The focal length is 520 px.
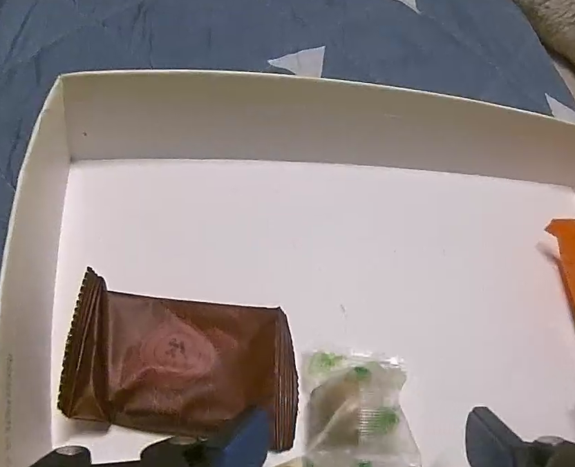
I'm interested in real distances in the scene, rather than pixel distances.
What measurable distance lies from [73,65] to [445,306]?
0.235 m

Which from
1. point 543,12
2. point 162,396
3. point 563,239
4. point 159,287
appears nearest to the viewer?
point 162,396

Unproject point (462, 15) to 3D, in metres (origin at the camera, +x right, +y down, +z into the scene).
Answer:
(0.136, -0.184, 0.381)

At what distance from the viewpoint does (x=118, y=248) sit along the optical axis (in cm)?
21.3

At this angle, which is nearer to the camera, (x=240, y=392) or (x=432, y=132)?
(x=240, y=392)

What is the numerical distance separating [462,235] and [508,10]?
11.06 inches

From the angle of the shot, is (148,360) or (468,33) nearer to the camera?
(148,360)

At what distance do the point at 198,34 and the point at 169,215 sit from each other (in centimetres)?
13.2

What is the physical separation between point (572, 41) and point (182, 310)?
1.394 feet

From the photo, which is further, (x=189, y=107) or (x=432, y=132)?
(x=432, y=132)

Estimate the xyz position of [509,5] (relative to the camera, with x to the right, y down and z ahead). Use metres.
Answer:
(0.197, -0.222, 0.419)

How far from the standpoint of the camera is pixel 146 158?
0.792 feet

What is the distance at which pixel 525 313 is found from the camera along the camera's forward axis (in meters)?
0.239

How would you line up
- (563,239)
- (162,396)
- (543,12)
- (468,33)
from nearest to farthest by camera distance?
(162,396) → (563,239) → (468,33) → (543,12)

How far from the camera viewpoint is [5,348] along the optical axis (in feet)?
0.448

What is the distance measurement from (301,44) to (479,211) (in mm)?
151

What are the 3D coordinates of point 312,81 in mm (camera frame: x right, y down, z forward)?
(10, -69, 229)

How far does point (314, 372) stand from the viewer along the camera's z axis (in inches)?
7.67

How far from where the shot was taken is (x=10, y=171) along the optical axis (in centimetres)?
22.2

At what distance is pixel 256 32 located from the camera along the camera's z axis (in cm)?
30.9

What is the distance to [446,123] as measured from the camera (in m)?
0.258

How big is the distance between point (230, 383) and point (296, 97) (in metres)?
0.131

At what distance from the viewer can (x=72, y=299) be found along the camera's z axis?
19.6 centimetres
